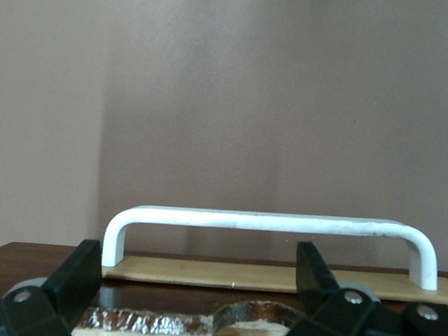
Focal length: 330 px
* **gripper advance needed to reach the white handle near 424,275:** 1.3 centimetres
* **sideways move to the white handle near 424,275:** Right: 12.1 centimetres
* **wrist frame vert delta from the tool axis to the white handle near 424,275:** Down: 1.6 centimetres
